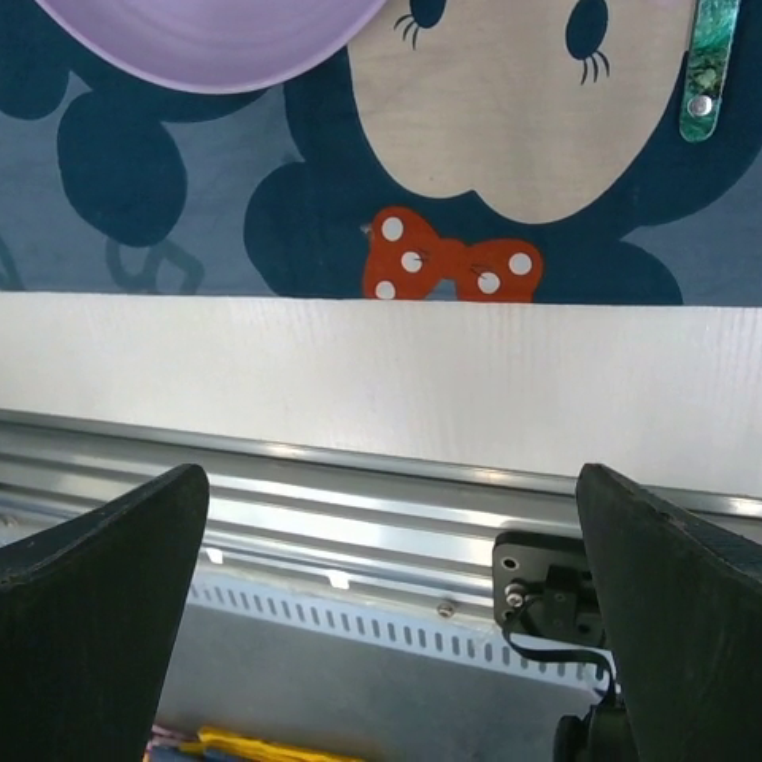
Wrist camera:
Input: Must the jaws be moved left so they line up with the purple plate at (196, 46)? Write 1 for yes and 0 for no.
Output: 1
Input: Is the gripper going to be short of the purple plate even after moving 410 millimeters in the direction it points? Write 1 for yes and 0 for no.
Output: 0
